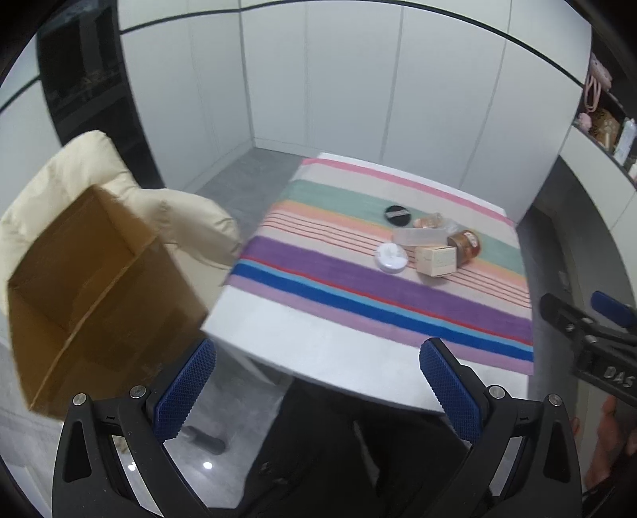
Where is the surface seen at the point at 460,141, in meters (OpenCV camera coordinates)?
(0.712, -0.632, 0.929)

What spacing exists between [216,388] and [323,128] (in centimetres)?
137.5

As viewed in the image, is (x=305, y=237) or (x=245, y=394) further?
(x=245, y=394)

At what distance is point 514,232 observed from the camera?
0.469 metres

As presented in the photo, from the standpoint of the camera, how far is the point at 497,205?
1060 millimetres

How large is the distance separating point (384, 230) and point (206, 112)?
121.9 centimetres

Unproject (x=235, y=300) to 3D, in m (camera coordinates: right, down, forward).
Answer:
(-0.126, 0.048, 0.363)

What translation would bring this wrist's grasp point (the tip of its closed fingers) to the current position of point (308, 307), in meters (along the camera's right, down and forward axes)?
(-0.012, 0.021, 0.228)

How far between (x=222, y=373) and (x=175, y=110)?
1.184m

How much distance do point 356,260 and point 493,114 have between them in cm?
107.0

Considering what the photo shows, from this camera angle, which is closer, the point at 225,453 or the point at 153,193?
the point at 153,193

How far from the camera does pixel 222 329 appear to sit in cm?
33.5

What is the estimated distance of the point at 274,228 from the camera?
1.473 ft

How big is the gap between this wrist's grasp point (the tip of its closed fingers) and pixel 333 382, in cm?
20.2

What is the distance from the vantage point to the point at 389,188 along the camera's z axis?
53.1 cm

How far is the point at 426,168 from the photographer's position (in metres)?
1.149

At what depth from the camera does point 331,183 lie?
20.98 inches

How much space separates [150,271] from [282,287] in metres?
0.205

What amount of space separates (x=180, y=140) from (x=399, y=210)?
1.144m

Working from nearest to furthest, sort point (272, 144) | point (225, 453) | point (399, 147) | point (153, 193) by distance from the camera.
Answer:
1. point (153, 193)
2. point (225, 453)
3. point (399, 147)
4. point (272, 144)

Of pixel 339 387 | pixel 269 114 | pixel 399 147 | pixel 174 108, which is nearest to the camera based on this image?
pixel 339 387

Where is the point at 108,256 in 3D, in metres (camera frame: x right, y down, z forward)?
(-0.449, -0.028, 0.387)

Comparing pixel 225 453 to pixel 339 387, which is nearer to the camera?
pixel 339 387

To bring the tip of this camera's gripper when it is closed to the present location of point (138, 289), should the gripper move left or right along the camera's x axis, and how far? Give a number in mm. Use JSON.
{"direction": "left", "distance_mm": 187}

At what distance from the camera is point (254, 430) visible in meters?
0.613

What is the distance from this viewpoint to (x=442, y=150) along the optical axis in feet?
3.353

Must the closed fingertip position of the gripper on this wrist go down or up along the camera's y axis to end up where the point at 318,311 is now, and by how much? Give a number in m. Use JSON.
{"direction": "down", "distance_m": 0.027}
